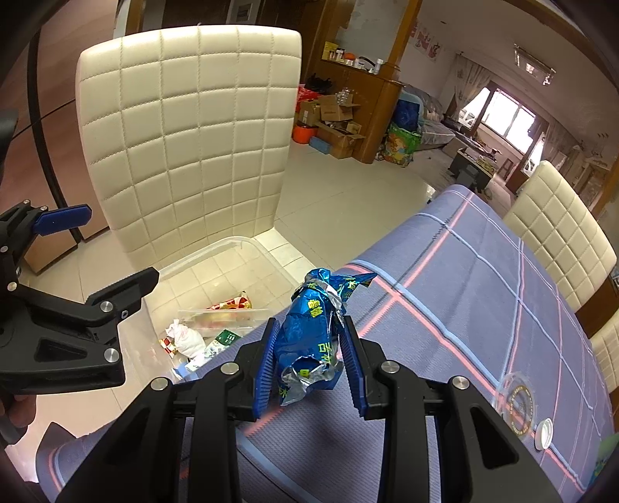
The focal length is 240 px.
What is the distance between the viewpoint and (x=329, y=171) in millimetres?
1822

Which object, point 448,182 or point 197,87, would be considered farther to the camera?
point 448,182

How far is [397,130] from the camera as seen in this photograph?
6.645 feet

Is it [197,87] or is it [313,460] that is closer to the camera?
[313,460]

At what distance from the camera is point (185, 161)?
0.330 metres

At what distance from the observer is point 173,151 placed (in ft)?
0.995

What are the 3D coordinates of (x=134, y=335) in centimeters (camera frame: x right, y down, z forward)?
(-26.8, 11.1, 28.0)

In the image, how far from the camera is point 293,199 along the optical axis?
1.492 meters

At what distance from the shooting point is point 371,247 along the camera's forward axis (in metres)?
0.244

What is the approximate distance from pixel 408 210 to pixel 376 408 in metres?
1.915

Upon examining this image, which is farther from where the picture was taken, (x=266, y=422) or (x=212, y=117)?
(x=212, y=117)

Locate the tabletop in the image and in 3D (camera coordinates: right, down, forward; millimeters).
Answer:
(483,302), at (197, 44, 214)

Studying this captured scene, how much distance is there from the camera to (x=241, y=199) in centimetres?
47.9

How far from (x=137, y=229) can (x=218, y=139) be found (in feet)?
0.689

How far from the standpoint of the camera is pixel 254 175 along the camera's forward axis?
45.3cm

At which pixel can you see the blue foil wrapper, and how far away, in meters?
[313, 329], 0.098 meters

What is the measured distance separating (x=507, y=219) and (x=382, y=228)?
1.066 metres

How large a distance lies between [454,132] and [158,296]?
17.673 feet

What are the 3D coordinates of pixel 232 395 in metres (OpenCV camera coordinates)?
(-0.025, 0.043, 0.066)
